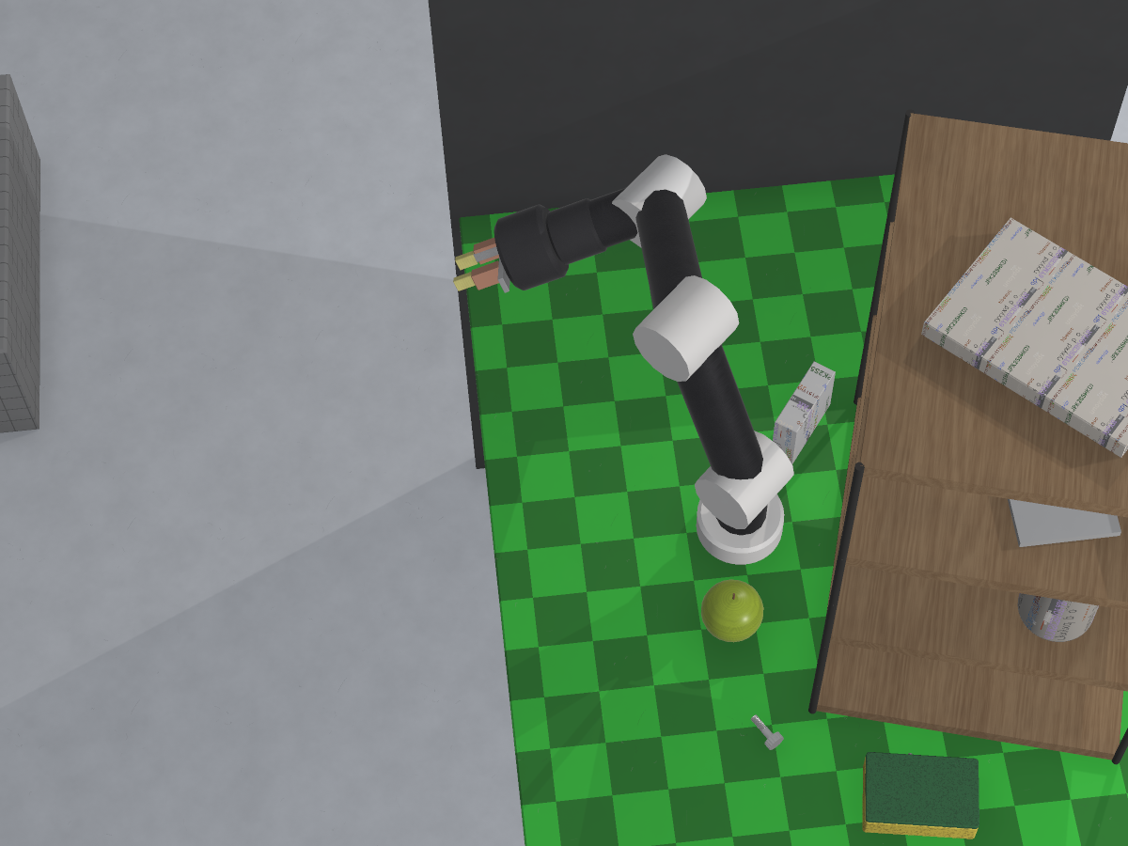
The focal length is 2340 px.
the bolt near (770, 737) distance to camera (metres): 2.4
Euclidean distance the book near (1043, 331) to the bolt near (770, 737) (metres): 0.6
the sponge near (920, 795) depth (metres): 2.3
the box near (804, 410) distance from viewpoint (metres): 2.5
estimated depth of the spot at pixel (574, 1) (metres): 2.4
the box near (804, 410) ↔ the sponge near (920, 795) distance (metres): 0.4
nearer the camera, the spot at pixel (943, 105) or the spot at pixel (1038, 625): spot at pixel (1038, 625)
